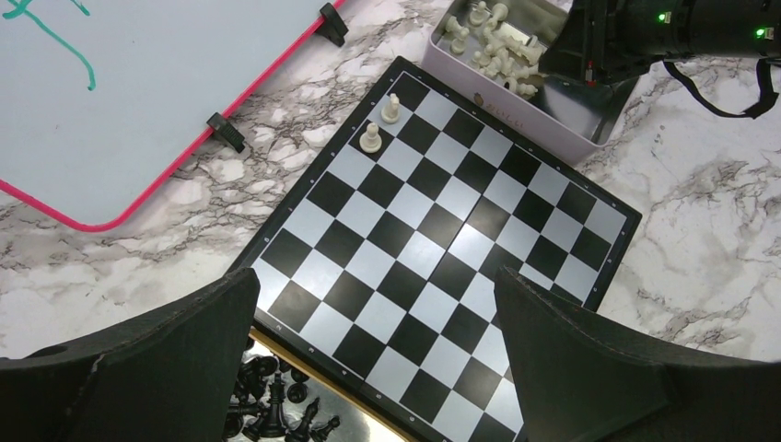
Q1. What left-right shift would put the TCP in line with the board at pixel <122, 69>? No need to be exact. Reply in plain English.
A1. 7 inches left.

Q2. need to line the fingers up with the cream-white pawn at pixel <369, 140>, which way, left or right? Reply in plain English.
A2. Left!

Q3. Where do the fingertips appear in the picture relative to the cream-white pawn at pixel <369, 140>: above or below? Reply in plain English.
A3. In the picture, the fingertips are below the cream-white pawn at pixel <369, 140>.

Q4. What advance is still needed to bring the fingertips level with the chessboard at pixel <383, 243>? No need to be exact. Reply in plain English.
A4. 5 inches along the approach axis.

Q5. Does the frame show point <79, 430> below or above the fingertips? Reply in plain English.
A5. In the frame, point <79, 430> is below the fingertips.

